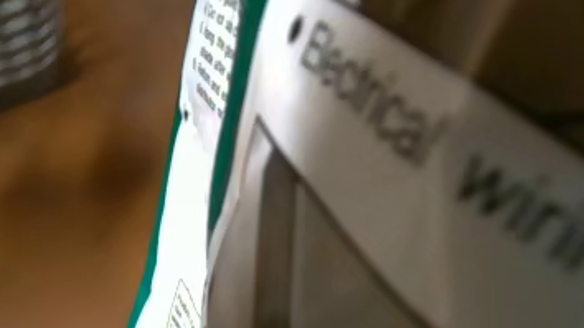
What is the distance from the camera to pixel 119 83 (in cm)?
67.1

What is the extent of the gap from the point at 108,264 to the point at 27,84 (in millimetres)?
229

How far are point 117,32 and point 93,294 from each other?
1.278 feet

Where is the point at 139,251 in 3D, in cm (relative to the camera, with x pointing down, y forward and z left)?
(9.0, 53.3, 15.7)

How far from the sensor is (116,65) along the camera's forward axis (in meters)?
0.690

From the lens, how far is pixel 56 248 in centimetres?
51.1

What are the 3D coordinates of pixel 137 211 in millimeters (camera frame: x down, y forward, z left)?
(52, 562, 166)

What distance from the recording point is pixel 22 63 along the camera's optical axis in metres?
0.542

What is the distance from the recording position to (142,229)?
21.69 inches

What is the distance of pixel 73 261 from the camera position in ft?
1.663

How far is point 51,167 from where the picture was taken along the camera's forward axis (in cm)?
56.7

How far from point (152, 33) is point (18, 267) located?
38.6cm

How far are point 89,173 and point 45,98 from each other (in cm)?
12.6

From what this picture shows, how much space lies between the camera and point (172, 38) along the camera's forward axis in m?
0.751

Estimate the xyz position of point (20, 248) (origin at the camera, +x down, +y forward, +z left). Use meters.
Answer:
(0.082, 0.501, 0.267)

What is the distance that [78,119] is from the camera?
0.618 m
